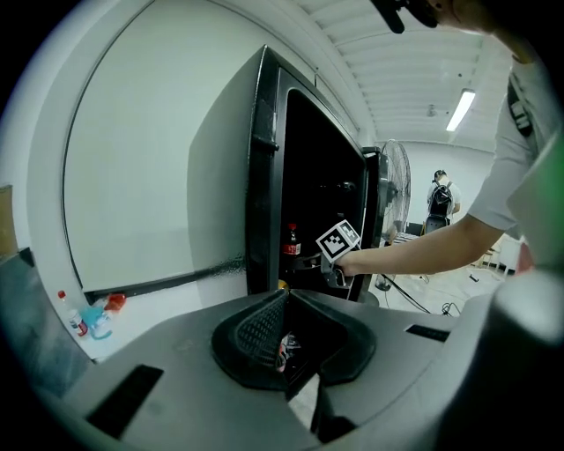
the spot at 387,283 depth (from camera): 1157 mm.
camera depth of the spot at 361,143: 2210 mm.
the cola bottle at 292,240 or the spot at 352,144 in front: The spot at 352,144.
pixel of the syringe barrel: Not in frame.
